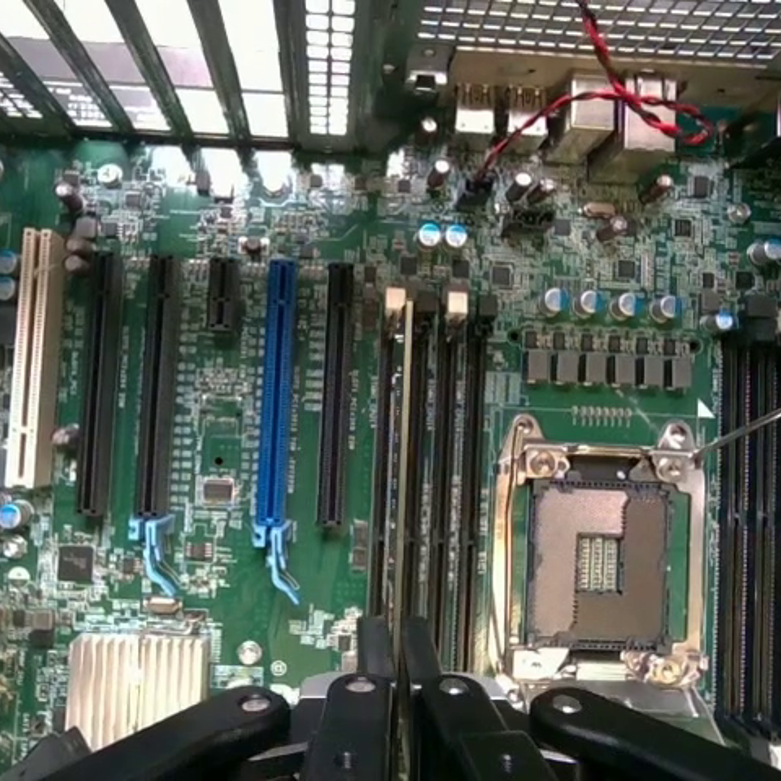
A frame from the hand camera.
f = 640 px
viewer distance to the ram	22.3 centimeters
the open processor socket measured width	7.7 centimeters
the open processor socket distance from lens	22.8 centimeters
